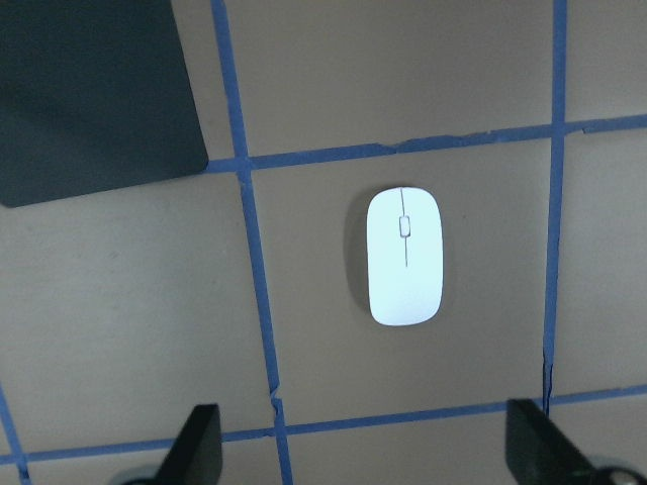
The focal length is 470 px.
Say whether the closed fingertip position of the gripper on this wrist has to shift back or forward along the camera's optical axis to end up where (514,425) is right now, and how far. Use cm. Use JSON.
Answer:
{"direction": "back", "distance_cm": 2.1}

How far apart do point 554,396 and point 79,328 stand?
1.373 ft

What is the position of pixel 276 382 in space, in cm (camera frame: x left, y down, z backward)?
(4.3, 12.2, -41.0)

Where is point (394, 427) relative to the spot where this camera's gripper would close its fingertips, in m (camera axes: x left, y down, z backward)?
(-0.051, 0.112, -0.269)

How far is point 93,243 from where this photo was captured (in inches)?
14.48

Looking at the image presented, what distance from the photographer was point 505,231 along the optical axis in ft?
1.24

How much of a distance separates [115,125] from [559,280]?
0.37m

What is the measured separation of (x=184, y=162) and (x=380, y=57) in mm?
162

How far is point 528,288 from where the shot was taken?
39.3 cm

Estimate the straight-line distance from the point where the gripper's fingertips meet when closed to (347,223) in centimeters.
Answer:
22.3

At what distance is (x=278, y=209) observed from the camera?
1.199ft

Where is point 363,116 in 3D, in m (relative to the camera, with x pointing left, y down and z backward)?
(-0.028, -0.093, -0.347)

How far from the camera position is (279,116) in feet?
1.13

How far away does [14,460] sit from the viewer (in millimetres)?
425

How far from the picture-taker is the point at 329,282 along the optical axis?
38.5 cm

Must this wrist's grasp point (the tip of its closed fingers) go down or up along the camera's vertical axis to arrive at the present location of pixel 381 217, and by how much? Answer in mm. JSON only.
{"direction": "up", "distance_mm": 76}

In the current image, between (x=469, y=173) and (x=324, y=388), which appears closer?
(x=469, y=173)

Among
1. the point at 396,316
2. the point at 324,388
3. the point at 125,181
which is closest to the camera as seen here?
the point at 125,181

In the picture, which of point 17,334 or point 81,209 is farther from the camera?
point 17,334

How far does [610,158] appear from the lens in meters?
0.36

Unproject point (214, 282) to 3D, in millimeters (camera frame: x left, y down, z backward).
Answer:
(90, 32, -381)

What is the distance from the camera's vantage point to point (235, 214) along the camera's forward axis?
365 mm

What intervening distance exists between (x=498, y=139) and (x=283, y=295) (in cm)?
20.8

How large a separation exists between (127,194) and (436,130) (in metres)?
0.24

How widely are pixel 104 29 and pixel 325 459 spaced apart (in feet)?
1.30

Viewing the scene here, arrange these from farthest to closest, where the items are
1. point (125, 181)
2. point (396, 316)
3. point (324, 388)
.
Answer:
point (324, 388) > point (396, 316) > point (125, 181)

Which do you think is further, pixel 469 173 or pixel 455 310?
pixel 455 310
